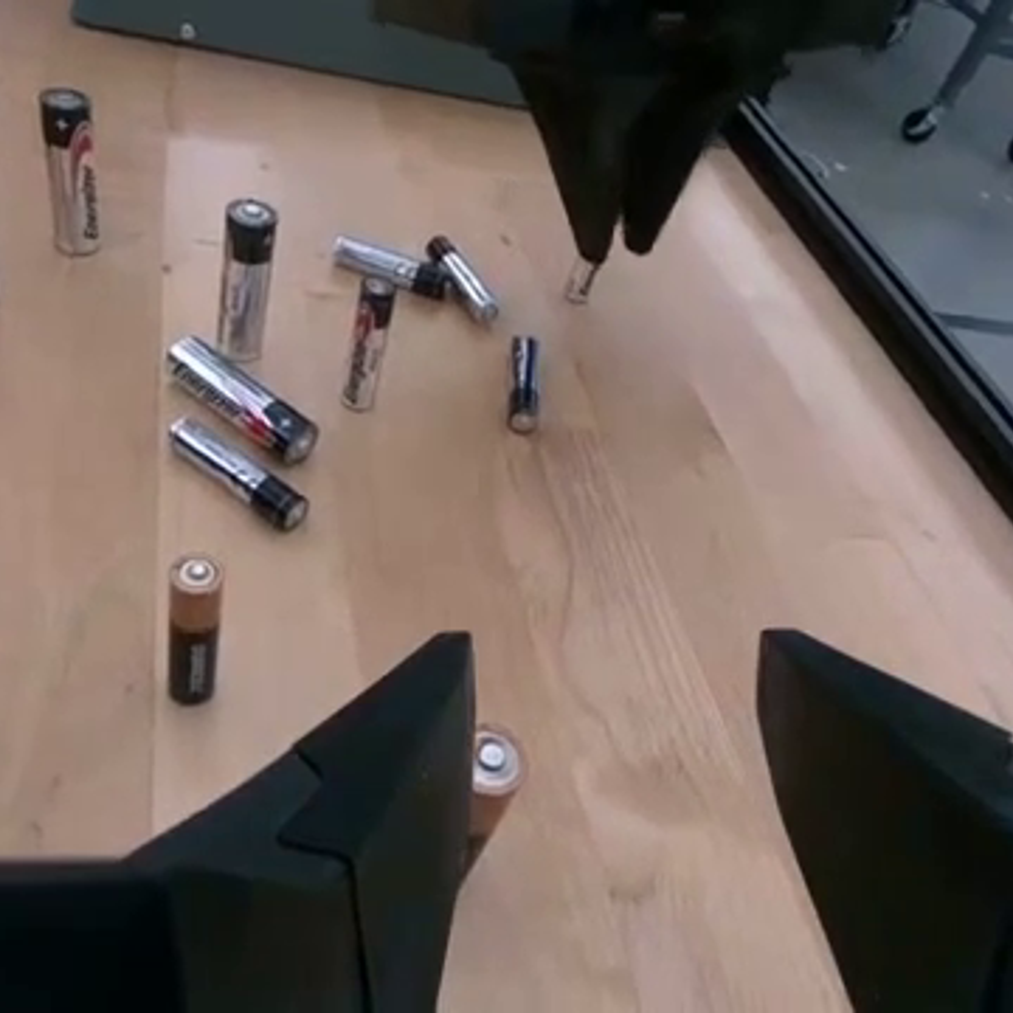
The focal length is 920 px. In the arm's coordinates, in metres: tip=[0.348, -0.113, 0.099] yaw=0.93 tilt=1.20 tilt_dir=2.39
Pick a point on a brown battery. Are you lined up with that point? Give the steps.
Brown battery: at (496, 744)
Going straight down, the gripper lands at: (433, 987)
Gap right in the image ≈ -0.002 m
Gap up in the image ≈ 0.024 m
Image right, in the arm's axes = (cos(yaw), sin(yaw)) = (cos(0.93), sin(0.93)) = (0.598, 0.802)
Image up, in the arm's axes = (-sin(yaw), cos(yaw)) = (-0.802, 0.598)
Move = gap right × image right + gap up × image up = -0.002 × (0.598, 0.802) + 0.024 × (-0.802, 0.598) = (-0.020, 0.013) m
Goal = tip + move = (0.348, -0.113) + (-0.020, 0.013) = (0.328, -0.100) m
Distance to move = √((-0.020)² + 0.013²) = 0.024 m
Lined up (within 0.02 m)? 0.024 ≥ 0.02, so no
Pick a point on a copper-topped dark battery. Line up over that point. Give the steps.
Copper-topped dark battery: at (195, 581)
Going straight down, the gripper lands at: (433, 987)
Gap right in the image ≈ -0.061 m
Gap up in the image ≈ 0.053 m
Image right, in the arm's axes = (cos(yaw), sin(yaw)) = (cos(0.93), sin(0.93)) = (0.598, 0.802)
Image up, in the arm's axes = (-sin(yaw), cos(yaw)) = (-0.802, 0.598)
Move = gap right × image right + gap up × image up = -0.061 × (0.598, 0.802) + 0.053 × (-0.802, 0.598) = (-0.079, -0.017) m
Goal = tip + move = (0.348, -0.113) + (-0.079, -0.017) = (0.269, -0.130) m
Distance to move = √((-0.079)² + (-0.017)²) = 0.081 m
Lined up before the move (within 0.02 m)? 0.081 ≥ 0.02, so no
